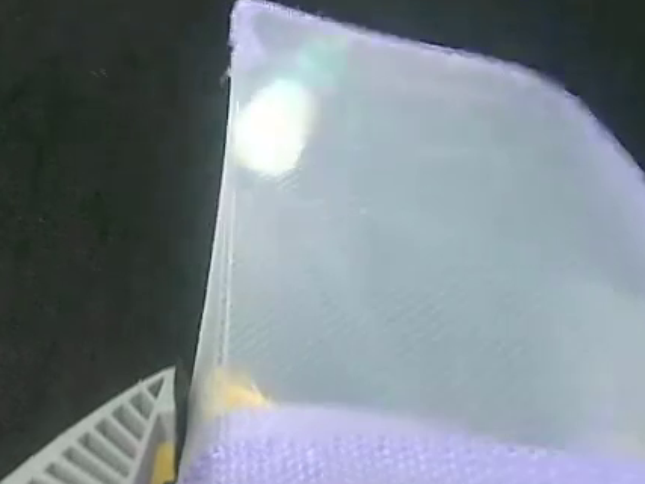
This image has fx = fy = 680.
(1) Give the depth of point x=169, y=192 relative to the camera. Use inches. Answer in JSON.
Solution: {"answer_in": 11.0}
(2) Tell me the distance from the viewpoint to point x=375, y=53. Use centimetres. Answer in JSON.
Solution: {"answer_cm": 29.3}
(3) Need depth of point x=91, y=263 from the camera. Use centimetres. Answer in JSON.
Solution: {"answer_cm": 27.3}
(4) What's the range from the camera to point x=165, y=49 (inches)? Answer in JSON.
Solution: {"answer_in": 11.1}
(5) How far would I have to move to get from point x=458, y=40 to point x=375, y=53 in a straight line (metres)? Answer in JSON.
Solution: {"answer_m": 0.038}
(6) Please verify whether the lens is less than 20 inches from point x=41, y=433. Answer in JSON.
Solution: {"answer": true}
